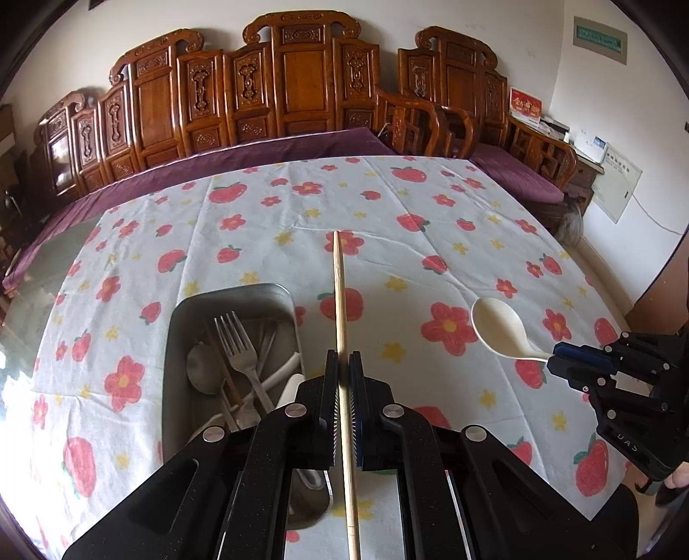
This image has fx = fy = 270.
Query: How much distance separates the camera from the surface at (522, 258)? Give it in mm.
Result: Somewhere near 368 mm.
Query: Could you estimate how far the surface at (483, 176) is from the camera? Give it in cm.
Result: Approximately 57.2 cm.
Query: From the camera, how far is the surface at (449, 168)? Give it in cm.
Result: I'd say 57.6 cm.
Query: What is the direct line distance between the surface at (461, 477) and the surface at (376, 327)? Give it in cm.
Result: Just about 22.3 cm.
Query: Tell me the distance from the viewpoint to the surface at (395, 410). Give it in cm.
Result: Maybe 7.9 cm.
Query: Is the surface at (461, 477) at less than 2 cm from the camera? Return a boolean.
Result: False
